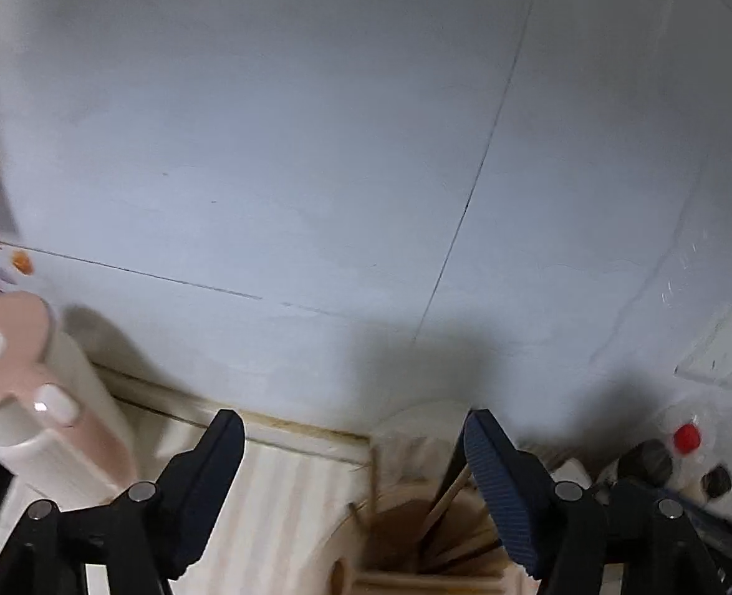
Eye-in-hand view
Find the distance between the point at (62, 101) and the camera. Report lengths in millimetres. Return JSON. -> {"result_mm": 158}
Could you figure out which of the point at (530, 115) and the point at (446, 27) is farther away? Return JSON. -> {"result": "point at (530, 115)"}
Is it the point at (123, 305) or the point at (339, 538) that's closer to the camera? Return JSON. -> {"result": "point at (339, 538)"}
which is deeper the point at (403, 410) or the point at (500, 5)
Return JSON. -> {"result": "point at (403, 410)"}
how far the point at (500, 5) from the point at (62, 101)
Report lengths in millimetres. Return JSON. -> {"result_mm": 254}
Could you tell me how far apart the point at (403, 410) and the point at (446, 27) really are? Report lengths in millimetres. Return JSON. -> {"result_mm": 303}
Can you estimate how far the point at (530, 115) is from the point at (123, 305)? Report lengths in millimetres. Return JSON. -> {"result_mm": 338}
